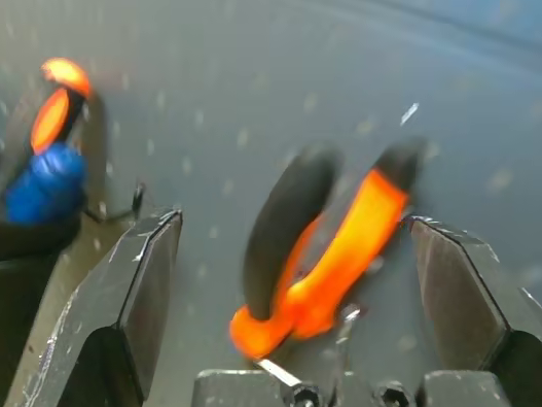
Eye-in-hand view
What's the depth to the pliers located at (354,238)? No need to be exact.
6 in
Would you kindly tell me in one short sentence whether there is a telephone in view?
No, there is no telephone in view.
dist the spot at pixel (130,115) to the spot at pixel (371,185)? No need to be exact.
5 in
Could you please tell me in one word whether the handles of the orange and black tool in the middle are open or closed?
Open
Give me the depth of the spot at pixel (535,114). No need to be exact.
5 in
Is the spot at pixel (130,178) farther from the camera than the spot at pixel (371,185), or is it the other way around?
the spot at pixel (130,178)
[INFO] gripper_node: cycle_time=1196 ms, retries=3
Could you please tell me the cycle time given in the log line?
1196 ms
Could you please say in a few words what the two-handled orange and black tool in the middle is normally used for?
Gripping or cutting things
